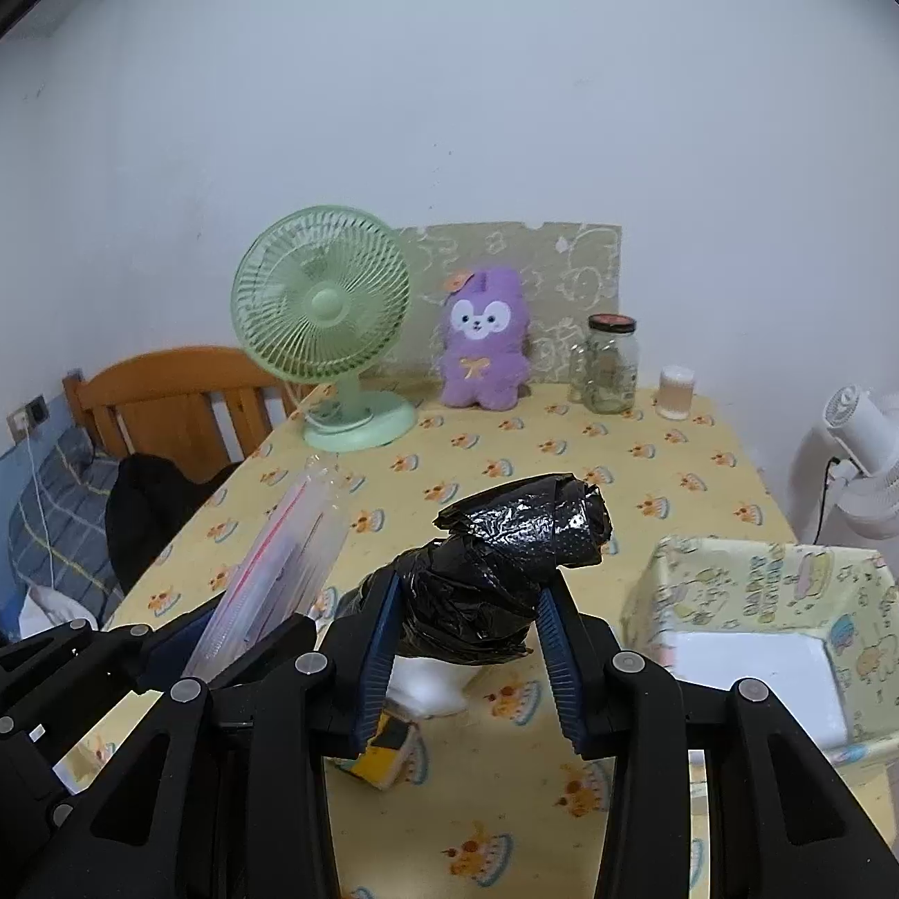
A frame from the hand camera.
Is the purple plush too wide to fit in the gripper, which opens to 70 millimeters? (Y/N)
Y.

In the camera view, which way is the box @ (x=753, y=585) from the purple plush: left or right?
Right.

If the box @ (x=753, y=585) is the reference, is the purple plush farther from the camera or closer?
Farther.

